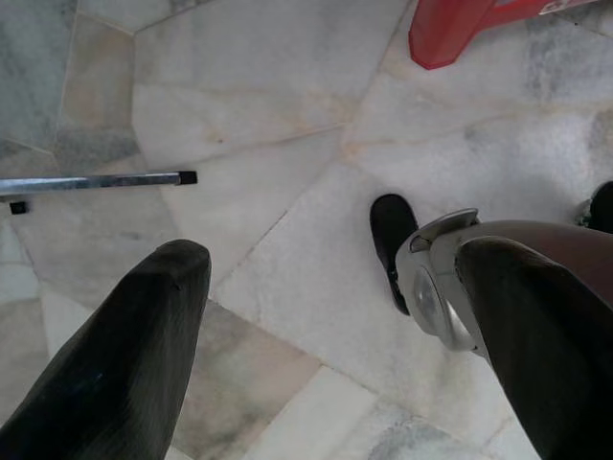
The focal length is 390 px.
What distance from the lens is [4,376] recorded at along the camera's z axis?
0.77 m

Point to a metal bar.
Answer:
(96, 183)

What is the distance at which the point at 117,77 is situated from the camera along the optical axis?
0.67 metres

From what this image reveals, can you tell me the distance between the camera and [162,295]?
2.71 inches

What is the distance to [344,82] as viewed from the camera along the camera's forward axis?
0.62 meters

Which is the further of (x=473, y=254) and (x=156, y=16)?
(x=156, y=16)

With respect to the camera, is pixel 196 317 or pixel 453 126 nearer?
pixel 196 317

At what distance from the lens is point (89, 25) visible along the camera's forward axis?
2.188 feet

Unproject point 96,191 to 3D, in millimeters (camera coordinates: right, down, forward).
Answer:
(-386, -69, 698)

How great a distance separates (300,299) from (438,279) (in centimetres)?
42.5

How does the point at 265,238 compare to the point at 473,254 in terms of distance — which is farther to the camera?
the point at 265,238

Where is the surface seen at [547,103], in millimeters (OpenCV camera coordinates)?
(358, -190, 588)

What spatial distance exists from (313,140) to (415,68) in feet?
0.62

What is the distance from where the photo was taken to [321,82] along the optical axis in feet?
2.04

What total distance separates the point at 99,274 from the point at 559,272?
30.53 inches

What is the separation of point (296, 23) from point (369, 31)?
4.56 inches

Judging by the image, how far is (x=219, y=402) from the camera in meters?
0.70

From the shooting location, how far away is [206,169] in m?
0.66
